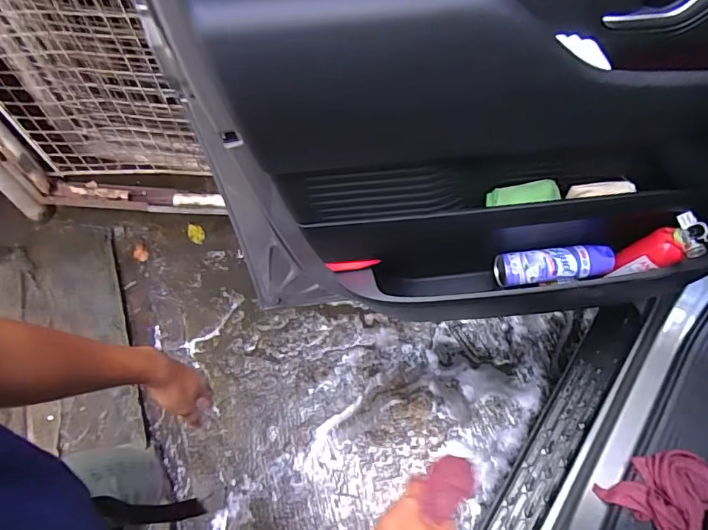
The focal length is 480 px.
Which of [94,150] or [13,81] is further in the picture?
[94,150]

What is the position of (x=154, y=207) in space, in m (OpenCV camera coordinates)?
(-0.679, -0.195, 1.635)

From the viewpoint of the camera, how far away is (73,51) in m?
1.319

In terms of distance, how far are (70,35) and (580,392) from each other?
5.219ft

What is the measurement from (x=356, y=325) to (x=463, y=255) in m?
0.636

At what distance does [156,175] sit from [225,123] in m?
1.113

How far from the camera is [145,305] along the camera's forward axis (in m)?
1.591

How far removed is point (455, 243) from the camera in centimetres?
85.1

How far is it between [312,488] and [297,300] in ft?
1.747

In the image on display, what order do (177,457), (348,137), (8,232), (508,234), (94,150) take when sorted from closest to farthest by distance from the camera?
(348,137) < (508,234) < (177,457) < (94,150) < (8,232)

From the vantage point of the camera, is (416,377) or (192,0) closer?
(192,0)

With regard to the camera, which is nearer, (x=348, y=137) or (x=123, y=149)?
(x=348, y=137)

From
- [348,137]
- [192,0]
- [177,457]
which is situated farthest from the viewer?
[177,457]

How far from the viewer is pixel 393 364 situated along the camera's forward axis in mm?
1428

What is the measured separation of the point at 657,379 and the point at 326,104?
975 mm

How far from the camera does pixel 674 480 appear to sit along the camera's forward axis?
2.921ft

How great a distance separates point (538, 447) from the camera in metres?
1.111

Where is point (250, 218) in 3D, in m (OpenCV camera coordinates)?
(-0.201, -0.091, 0.938)

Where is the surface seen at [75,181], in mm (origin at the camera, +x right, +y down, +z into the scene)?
(-937, -281, 1621)

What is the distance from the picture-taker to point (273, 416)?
54.24 inches

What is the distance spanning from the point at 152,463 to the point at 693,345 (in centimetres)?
112.5

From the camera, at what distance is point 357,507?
125.4 cm

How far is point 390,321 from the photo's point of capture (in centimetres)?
147.5
